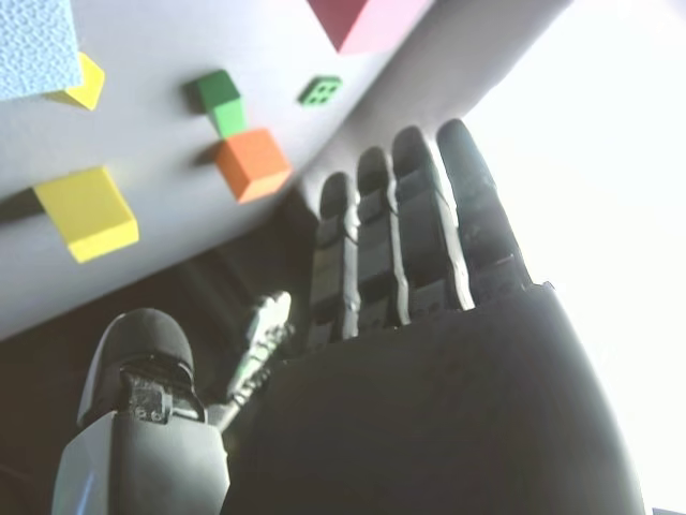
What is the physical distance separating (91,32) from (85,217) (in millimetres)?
172

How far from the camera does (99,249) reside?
1.113 ft

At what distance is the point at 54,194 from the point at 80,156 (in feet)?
0.145

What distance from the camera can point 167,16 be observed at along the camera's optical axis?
22.8cm

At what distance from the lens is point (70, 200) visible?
0.315 meters

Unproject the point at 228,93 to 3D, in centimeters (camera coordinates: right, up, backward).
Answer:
(-12.6, 16.4, -32.1)

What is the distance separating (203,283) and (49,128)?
722 millimetres

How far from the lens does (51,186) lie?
30.8 centimetres

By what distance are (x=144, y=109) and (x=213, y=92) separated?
0.060m

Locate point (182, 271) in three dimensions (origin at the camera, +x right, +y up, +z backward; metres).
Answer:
(-0.480, 0.006, -0.919)

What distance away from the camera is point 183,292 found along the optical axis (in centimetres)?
90.9

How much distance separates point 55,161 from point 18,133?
0.155ft

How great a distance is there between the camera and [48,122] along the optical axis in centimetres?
24.9

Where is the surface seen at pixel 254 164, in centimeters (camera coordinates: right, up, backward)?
(-14.0, 13.6, -44.0)

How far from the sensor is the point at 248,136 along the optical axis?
44.3cm

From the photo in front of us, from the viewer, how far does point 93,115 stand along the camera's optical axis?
0.270 m

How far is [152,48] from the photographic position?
0.803 feet
